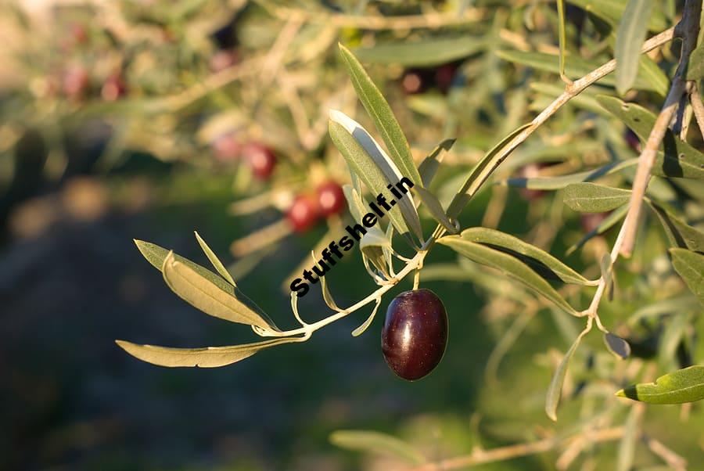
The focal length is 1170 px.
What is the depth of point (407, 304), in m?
0.29
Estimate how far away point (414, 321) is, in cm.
28.5
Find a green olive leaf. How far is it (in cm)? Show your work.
Location: (199, 353)
Edge pixels: (120, 346), (306, 339)
Size in pixels = √((306 − 120)² + (346 − 339)²) = 186 px
Actual size ≈ 4.4 cm
Distance from the camera = focal length × actual size / size in pixels = 1170 × 4.4 / 186 = 27.7 cm
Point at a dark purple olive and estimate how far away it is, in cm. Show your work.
Location: (414, 333)
Edge pixels: (408, 380), (421, 289)
Size in pixels = √((421 − 408)² + (380 − 289)²) = 92 px
Actual size ≈ 2.2 cm
Distance from the camera = focal length × actual size / size in pixels = 1170 × 2.2 / 92 = 28.0 cm
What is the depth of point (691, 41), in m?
0.28
